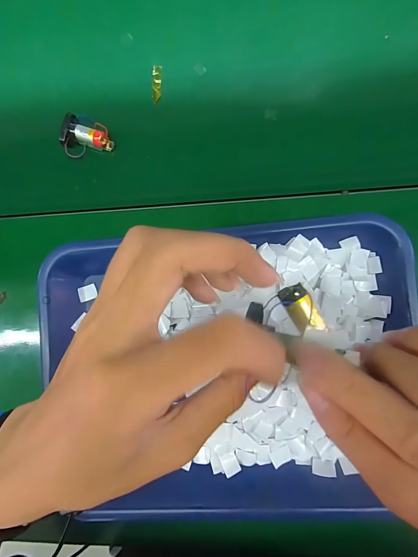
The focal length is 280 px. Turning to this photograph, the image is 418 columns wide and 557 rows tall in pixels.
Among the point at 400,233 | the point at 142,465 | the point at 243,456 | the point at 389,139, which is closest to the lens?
the point at 142,465

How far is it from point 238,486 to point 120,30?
0.481m

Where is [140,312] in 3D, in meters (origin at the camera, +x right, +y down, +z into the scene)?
(-0.025, 0.012, 0.102)

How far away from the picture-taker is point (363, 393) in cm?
10.5

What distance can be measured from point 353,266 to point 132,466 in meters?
0.236

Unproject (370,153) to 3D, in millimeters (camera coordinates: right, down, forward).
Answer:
(219, -169, 382)

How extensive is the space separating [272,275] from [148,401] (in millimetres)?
68

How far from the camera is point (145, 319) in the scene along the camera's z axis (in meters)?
0.103

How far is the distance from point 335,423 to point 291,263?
16.4cm

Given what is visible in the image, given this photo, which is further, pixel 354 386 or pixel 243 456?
pixel 243 456

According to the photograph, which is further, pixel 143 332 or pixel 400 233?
pixel 400 233

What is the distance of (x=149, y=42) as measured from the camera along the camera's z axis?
0.987 feet

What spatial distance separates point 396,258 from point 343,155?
0.226 meters

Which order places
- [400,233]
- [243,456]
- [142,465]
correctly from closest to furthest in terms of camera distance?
[142,465] < [400,233] < [243,456]

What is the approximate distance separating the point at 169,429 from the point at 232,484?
7.47 inches

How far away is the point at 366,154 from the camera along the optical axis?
15.17 inches

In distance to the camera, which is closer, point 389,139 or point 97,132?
point 97,132

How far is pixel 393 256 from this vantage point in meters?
0.245

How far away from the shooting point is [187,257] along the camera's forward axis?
10.3 cm

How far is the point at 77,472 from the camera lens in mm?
109

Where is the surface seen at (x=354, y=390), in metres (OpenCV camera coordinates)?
(0.055, 0.043, 0.107)

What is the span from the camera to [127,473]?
0.380 ft

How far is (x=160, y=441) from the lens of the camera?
12.0cm
